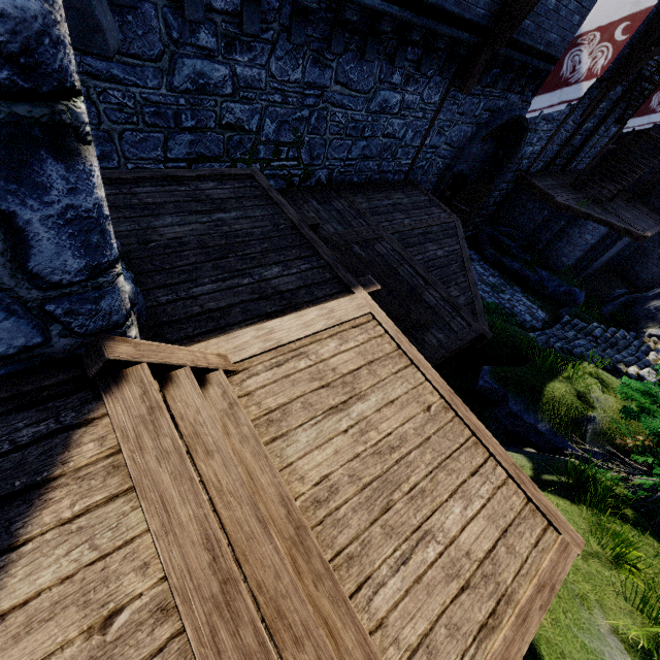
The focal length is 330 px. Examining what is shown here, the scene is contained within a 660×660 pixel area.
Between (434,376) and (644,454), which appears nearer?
(434,376)

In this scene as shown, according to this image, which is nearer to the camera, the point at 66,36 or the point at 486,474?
the point at 66,36

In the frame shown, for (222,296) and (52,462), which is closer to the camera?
(52,462)

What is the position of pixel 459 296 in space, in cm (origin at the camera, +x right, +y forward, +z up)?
(329, 840, 85)

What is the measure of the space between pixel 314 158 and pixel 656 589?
1045 centimetres

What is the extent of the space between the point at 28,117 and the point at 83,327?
1127 millimetres

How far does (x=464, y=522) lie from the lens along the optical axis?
2.67 m

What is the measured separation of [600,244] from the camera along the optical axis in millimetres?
17703

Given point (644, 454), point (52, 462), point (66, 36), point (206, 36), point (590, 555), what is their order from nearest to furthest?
point (66, 36) < point (52, 462) < point (590, 555) < point (206, 36) < point (644, 454)

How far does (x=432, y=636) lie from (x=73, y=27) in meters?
6.16

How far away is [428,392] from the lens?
11.2ft

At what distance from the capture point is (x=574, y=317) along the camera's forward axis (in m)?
15.5

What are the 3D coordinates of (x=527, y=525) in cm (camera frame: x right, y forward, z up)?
(168, 281, -167)

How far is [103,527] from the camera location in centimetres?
159

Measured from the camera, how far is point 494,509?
2.81 metres

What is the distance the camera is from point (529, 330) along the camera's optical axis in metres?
14.5

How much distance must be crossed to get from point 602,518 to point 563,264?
56.3 feet

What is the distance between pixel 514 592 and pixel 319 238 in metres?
4.44

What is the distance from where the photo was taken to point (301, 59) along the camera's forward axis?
22.7 feet

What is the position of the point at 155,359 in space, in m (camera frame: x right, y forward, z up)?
(-1.16, 2.19, -0.19)

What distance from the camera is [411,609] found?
7.20ft

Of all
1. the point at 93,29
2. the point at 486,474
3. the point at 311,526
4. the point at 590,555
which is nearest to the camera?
the point at 311,526

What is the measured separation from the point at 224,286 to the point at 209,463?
6.46 feet
